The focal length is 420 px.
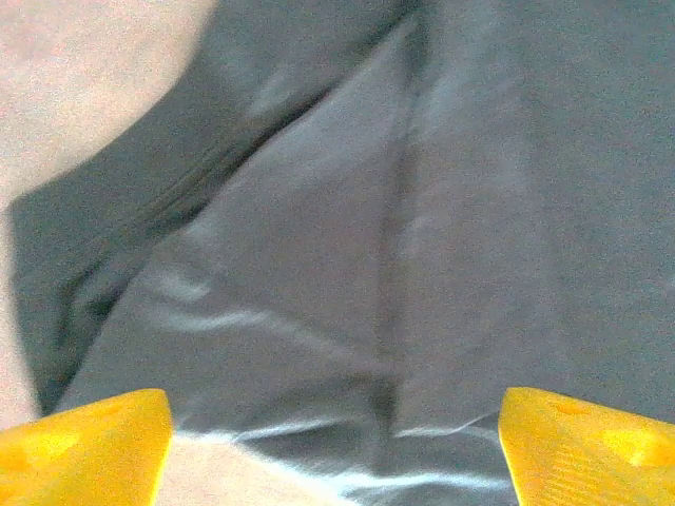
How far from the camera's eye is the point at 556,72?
0.175 meters

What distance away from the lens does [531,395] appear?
0.082 metres

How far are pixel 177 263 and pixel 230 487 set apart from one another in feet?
0.375

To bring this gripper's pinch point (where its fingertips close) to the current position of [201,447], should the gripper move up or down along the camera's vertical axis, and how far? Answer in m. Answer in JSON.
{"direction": "down", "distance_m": 0.054}

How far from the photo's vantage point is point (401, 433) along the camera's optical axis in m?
0.209

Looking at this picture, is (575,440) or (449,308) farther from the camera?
(449,308)

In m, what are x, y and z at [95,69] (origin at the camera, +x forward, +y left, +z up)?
(0.143, 0.082, 0.065)

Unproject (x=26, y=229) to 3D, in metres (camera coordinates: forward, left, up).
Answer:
(0.152, 0.113, 0.009)

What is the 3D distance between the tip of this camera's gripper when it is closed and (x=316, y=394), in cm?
10.6

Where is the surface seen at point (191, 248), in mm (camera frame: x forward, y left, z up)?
(166, 56, 2)

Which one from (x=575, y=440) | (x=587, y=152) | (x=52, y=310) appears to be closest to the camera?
(x=575, y=440)

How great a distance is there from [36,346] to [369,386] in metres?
0.143

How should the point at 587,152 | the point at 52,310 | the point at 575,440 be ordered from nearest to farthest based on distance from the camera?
the point at 575,440, the point at 52,310, the point at 587,152

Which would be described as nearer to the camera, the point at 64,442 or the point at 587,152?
the point at 64,442

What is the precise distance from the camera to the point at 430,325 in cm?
19.6

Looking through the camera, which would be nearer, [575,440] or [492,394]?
[575,440]

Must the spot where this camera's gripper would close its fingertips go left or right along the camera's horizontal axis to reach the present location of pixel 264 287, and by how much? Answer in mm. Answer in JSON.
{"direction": "left", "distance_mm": 29}

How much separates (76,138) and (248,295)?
86 mm

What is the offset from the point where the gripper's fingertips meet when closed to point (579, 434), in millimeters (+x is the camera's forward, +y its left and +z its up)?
(-25, -40, 5)

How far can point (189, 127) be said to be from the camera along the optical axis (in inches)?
6.05

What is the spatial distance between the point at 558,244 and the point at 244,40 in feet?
0.545

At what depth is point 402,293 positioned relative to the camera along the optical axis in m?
0.189

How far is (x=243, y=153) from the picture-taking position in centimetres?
16.0

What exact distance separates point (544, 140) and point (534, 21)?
0.160 ft

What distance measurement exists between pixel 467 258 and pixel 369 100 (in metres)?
0.083

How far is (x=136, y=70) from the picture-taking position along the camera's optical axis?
146 mm

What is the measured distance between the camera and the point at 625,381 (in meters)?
0.230
